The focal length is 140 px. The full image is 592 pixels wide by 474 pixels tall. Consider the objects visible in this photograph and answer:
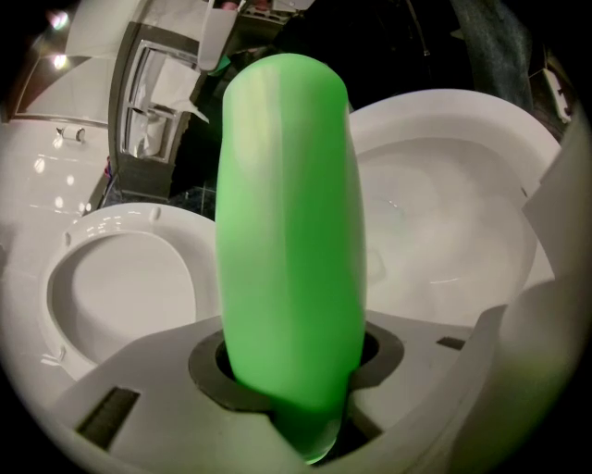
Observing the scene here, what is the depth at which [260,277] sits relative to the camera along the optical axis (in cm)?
4.6

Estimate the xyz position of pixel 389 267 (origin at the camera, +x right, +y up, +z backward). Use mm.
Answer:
(205, -75, -259)

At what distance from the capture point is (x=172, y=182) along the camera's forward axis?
0.420 m

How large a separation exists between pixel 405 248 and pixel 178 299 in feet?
1.459

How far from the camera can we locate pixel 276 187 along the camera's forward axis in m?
0.046

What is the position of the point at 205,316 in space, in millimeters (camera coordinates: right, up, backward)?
(-123, -117, -157)

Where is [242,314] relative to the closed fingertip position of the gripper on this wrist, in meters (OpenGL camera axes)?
(-0.028, 0.021, 0.062)

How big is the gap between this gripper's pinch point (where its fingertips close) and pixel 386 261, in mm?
244

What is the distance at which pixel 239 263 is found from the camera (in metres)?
0.049

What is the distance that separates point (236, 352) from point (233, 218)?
0.060m

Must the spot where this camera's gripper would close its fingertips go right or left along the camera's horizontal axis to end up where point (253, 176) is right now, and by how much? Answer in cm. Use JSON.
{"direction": "left", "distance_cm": 2.3}

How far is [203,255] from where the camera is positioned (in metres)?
0.200

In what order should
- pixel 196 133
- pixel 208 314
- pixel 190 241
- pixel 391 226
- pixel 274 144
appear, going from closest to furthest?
pixel 274 144 < pixel 208 314 < pixel 190 241 < pixel 391 226 < pixel 196 133

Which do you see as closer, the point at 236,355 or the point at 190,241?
the point at 236,355

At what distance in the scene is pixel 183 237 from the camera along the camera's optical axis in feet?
0.635

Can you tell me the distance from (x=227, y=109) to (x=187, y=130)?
42.3 cm

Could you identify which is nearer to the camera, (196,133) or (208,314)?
(208,314)

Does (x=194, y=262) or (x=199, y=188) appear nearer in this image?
(x=194, y=262)

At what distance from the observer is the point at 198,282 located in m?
0.170

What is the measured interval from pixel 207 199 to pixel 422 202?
29.19 inches

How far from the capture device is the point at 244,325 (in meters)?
0.048

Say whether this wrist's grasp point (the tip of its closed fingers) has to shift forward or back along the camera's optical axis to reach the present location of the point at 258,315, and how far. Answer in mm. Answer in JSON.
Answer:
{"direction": "back", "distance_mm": 64}

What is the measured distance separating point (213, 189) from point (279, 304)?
0.717 metres

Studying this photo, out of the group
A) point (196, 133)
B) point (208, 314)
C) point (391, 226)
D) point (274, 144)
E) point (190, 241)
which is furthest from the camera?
point (196, 133)

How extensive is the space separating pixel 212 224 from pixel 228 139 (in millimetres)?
229

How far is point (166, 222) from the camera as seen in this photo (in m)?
0.189

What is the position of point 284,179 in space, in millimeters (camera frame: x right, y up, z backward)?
(-3, 18, -46)
